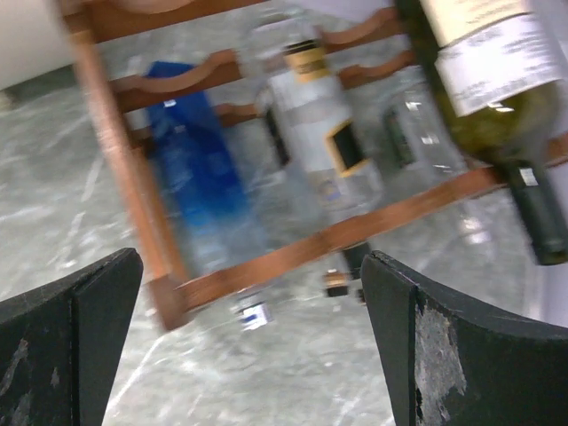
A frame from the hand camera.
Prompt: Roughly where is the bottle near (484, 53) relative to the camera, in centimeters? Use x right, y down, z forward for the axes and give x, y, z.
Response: (13.8, -9.9, 24.1)

